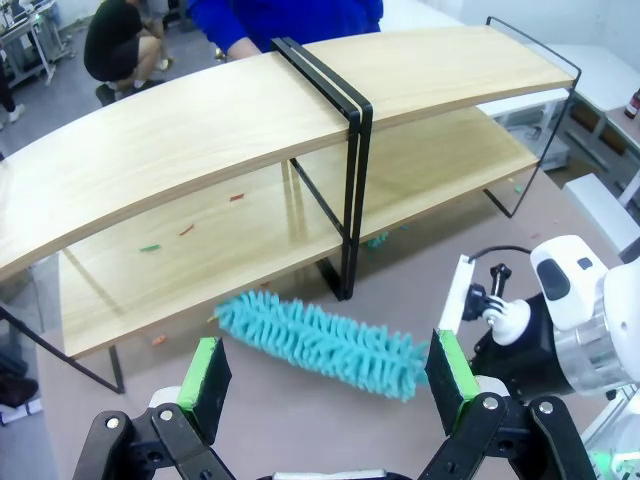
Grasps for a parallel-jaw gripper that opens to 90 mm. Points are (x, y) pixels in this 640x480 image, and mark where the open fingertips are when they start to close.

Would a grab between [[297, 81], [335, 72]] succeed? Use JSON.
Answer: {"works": true}

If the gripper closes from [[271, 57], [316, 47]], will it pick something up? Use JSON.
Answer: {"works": false, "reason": "off_balance"}

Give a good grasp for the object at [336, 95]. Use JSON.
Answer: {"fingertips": [[294, 86], [346, 74]]}

